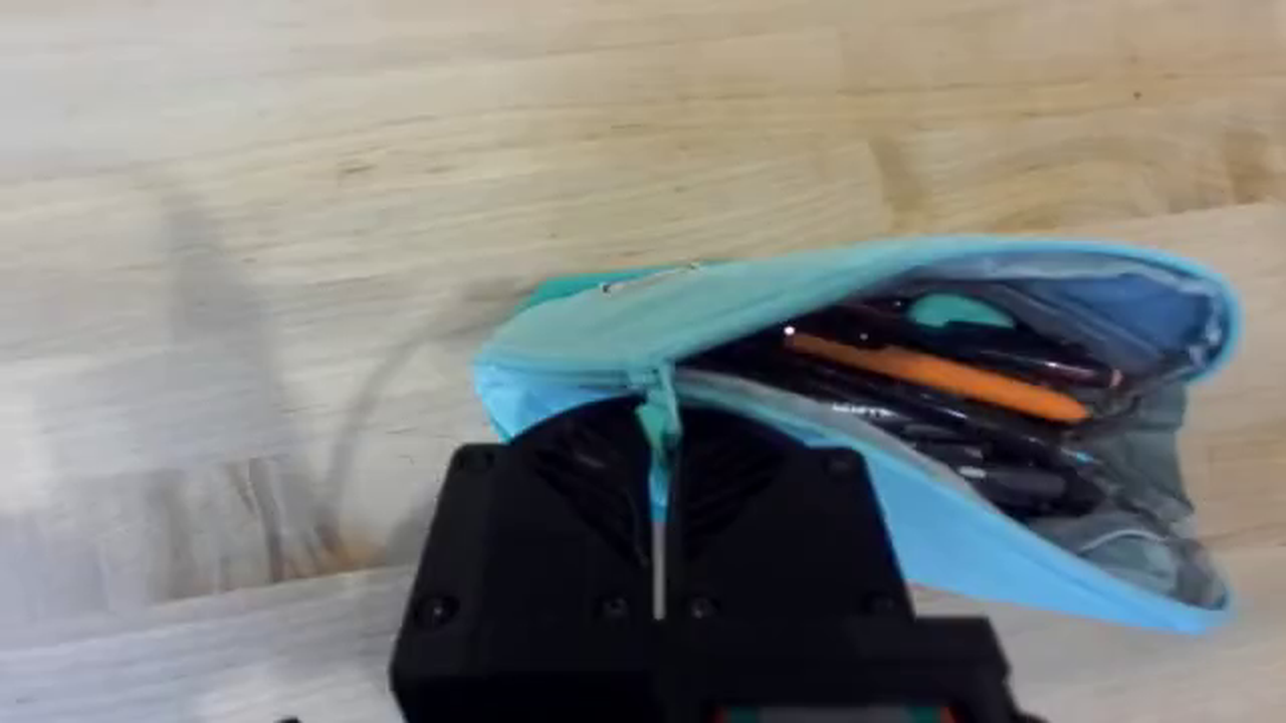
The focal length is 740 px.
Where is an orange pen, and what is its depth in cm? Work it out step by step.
Position in the image: (935, 376)
Edges: (800, 335), (1091, 415)
Apparent span = sqrt((1091 - 800)^2 + (415 - 335)^2) = 302 px
True span: about 10.6 cm
Distance = focal length * true span / apparent span = 740 * 10.6 / 302 = 26.0 cm
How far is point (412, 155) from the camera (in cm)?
27.4
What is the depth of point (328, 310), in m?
0.27
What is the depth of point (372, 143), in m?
0.27
